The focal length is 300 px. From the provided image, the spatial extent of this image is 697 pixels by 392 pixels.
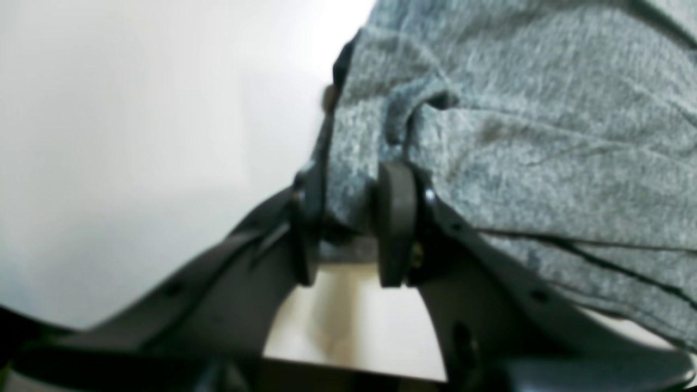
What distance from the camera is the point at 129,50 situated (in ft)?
0.474

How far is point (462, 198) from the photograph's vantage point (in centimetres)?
15.5

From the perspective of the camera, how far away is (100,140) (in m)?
0.139

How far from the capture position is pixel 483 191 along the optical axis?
0.519 feet

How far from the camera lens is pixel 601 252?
0.172 metres

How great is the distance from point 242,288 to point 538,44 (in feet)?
0.698

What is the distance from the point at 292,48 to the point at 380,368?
17.1cm

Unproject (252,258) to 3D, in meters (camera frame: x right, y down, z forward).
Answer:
(-0.026, 0.015, 0.074)

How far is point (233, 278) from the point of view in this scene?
6.7cm

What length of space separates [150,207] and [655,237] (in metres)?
0.285

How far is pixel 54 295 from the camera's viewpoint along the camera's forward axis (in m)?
0.130

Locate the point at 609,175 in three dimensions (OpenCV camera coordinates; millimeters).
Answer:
(157, -15, 180)

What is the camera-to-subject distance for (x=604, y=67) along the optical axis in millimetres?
191

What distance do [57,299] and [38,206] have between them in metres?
0.043

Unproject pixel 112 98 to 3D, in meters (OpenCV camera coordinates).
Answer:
(-0.117, -0.049, 0.141)

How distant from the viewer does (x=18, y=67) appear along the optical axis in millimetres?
134

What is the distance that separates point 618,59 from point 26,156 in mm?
339

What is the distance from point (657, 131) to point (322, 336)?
250 mm
